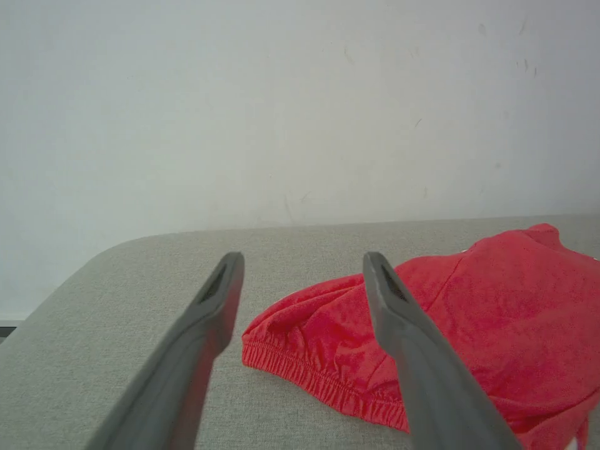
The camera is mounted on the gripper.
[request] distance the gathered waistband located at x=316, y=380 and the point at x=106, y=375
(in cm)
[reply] 17.3 centimeters
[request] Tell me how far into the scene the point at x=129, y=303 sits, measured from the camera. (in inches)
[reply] 13.2 inches
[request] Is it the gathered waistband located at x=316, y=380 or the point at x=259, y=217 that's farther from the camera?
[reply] the point at x=259, y=217
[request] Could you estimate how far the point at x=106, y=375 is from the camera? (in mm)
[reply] 254 millimeters
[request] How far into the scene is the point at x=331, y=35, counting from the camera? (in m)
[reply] 0.462 meters
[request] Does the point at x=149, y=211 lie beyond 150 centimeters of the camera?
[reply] no
